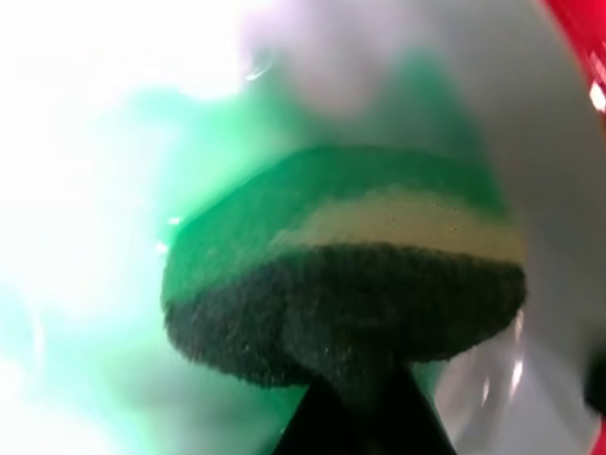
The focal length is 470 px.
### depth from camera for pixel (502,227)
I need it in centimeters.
About 9.7cm from the camera.

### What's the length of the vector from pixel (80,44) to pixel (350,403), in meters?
approx 0.069m

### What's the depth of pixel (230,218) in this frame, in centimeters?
The depth is 8.1cm.

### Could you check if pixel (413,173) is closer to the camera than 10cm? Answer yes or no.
yes

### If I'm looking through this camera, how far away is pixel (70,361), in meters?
It's roughly 0.086m from the lens.

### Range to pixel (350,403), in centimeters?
7.9cm from the camera.

